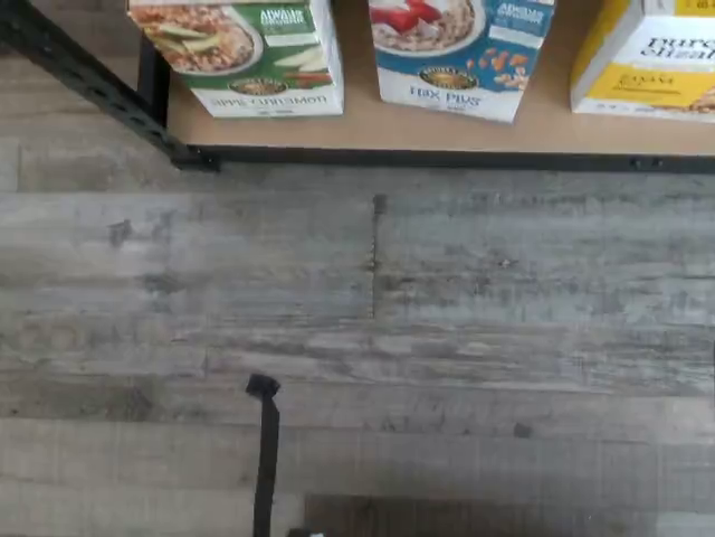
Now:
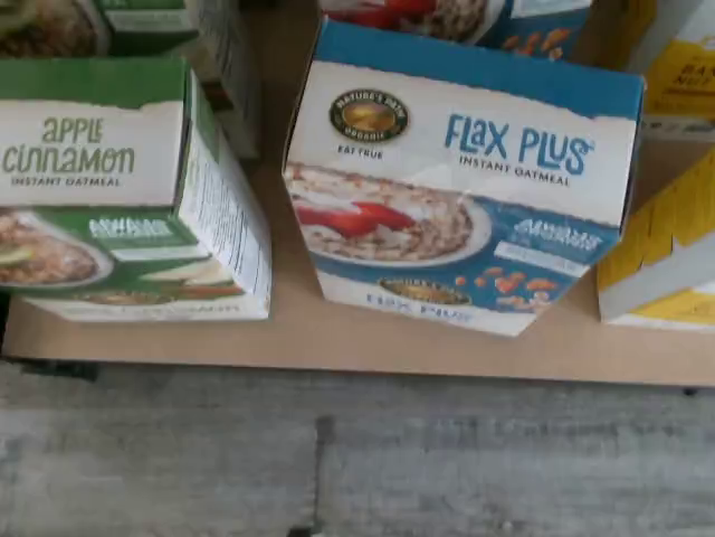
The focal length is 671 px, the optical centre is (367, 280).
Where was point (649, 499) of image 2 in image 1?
[606, 245]
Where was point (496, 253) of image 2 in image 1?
[490, 35]
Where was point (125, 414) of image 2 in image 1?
[242, 195]
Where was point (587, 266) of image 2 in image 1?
[541, 39]
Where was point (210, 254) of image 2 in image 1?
[319, 42]
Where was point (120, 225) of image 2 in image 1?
[277, 14]
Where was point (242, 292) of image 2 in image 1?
[331, 81]
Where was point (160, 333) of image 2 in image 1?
[270, 126]
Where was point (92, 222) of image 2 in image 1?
[262, 12]
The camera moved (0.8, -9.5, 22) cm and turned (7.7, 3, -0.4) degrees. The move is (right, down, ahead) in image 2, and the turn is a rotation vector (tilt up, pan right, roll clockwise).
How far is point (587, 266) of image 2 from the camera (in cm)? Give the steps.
Same point in image 1: (541, 39)
Lens distortion: small
With the camera's turn undone = (541, 39) rotated by (-7.7, -3, 0.4) degrees = (499, 140)
Shift in y = 140 - 266 = -126 px
Pixels from centre = 140 - 280 = -140 px
Depth = (focal length * move down - pixels from centre * move ahead) / shift = (671 * (-9.5) - (-140) * 22) / (-126) = (-6374.5 - (-3080)) / (-126) = -3294.5 / (-126) = 26.1 cm
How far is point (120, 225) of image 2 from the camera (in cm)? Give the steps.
Same point in image 1: (277, 14)
Lens distortion: small
With the camera's turn undone = (277, 14) rotated by (-7.7, -3, 0.4) degrees = (247, 111)
Shift in x = 247 - 120 = 127 px
Pixels from centre = 247 - 367 = -120 px
Depth = (focal length * move right - pixels from centre * move ahead) / shift = (671 * 0.8 - (-120) * 22) / 127 = (536.8 - (-2640)) / 127 = 3176.8 / 127 = 25.0 cm
